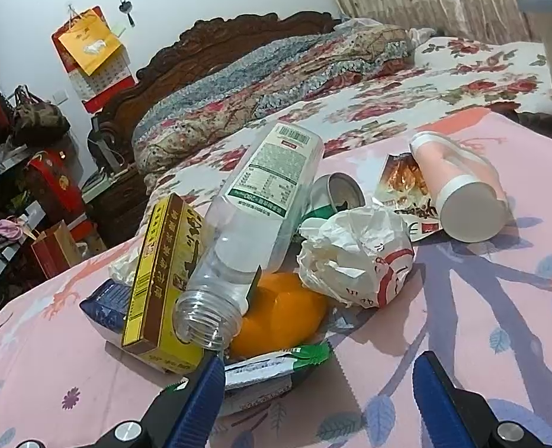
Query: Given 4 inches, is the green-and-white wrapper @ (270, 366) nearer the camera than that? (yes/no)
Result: no
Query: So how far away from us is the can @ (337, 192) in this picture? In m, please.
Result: 0.305 metres from the camera.
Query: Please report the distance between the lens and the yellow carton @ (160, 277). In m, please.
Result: 0.221 metres.
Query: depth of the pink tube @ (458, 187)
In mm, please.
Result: The camera is 226 millimetres from the pink tube @ (458, 187).
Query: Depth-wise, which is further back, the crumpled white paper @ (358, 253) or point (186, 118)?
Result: That's point (186, 118).
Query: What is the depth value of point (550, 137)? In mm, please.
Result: Roughly 552 millimetres.
